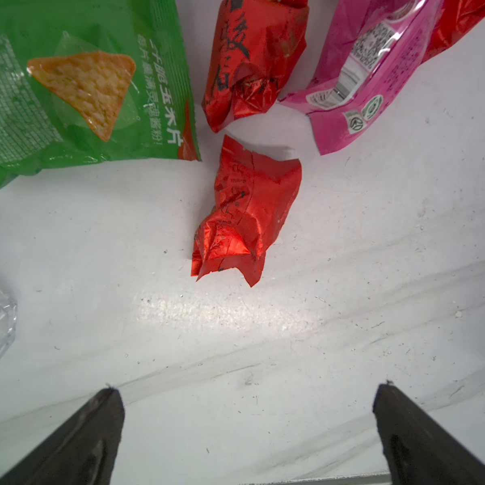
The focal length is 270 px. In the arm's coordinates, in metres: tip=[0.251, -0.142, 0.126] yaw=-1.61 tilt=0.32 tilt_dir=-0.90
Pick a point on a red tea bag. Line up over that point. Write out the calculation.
Red tea bag: pixel (257, 182)
Spot straight below the gripper: (197, 275)
Gap right in the image ≈ 0.033 m
Gap up in the image ≈ 0.063 m
Image right, in the arm's axes = (cos(yaw), sin(yaw)) = (cos(-1.61), sin(-1.61)) = (-0.039, -0.999)
Image up, in the arm's axes = (-sin(yaw), cos(yaw)) = (0.999, -0.039)
Move = gap right · image right + gap up · image up = 0.033 · (-0.039, -0.999) + 0.063 · (0.999, -0.039) = (0.062, -0.035) m
Target = tip + move = (0.251, -0.142) + (0.062, -0.035) = (0.313, -0.177) m
Length of the move = √(0.062² + (-0.035)²) = 0.071 m
Lined up already (within 0.02 m)? 0.071 ≥ 0.02, so no
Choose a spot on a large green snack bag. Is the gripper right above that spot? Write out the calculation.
Large green snack bag: pixel (112, 108)
Spot straight below the gripper: (197, 275)
Gap right in the image ≈ -0.043 m
Gap up in the image ≈ 0.099 m
Image right, in the arm's axes = (cos(yaw), sin(yaw)) = (cos(-1.61), sin(-1.61)) = (-0.039, -0.999)
Image up, in the arm's axes = (-sin(yaw), cos(yaw)) = (0.999, -0.039)
Move = gap right · image right + gap up · image up = -0.043 · (-0.039, -0.999) + 0.099 · (0.999, -0.039) = (0.101, 0.039) m
Target = tip + move = (0.251, -0.142) + (0.101, 0.039) = (0.352, -0.103) m
Length of the move = √(0.101² + 0.039²) = 0.108 m
Lined up (within 0.02 m)? 0.108 ≥ 0.02, so no
